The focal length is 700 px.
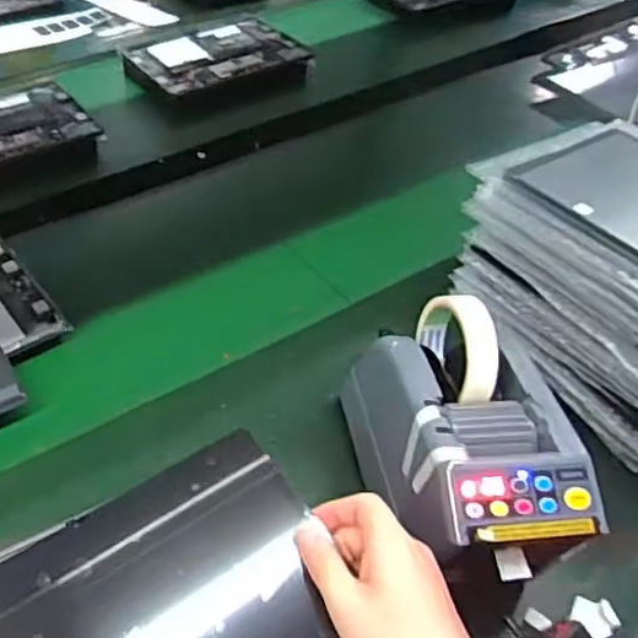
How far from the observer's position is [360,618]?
0.372 m

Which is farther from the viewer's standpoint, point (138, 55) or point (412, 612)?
point (138, 55)

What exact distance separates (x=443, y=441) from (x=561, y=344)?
25.2 centimetres

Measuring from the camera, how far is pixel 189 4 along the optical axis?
49.28 inches

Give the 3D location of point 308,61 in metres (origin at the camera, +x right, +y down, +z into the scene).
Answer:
(-0.026, -0.391, 1.129)

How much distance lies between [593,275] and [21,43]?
953mm

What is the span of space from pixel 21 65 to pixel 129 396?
68.5cm

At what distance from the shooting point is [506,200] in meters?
0.681

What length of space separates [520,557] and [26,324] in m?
0.478

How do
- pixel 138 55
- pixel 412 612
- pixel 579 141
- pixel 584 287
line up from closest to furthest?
1. pixel 412 612
2. pixel 584 287
3. pixel 579 141
4. pixel 138 55

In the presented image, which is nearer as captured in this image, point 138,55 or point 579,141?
point 579,141

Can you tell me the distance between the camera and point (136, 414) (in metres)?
0.610

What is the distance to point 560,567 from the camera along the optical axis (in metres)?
0.604

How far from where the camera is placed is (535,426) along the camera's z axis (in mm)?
527

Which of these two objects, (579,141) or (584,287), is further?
(579,141)

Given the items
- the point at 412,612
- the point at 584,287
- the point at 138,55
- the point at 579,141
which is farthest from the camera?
the point at 138,55

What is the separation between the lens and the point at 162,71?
1.045 m

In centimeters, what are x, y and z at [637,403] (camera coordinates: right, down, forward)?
(26.7, 7.6, 65.3)

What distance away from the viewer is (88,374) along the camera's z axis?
2.204 feet

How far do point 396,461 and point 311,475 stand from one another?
9.8 cm

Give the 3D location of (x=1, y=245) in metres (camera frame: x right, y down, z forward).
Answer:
(-0.345, -0.079, 0.722)

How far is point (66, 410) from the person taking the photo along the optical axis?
664mm

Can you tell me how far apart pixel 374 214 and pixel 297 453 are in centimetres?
29.8
